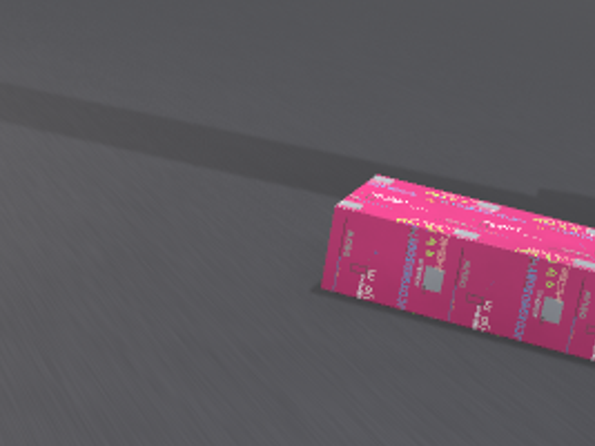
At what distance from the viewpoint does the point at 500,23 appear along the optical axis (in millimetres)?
2253

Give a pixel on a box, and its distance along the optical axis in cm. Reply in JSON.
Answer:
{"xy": [504, 273], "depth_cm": 70.2}

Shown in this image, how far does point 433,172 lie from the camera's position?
106.8 centimetres

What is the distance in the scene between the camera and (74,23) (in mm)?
1475

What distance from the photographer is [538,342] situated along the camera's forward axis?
70.5 centimetres

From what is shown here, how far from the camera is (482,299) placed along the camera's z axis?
2.331ft

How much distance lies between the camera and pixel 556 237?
735 mm

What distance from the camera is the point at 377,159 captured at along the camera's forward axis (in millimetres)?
1082

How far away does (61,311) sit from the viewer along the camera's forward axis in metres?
0.656
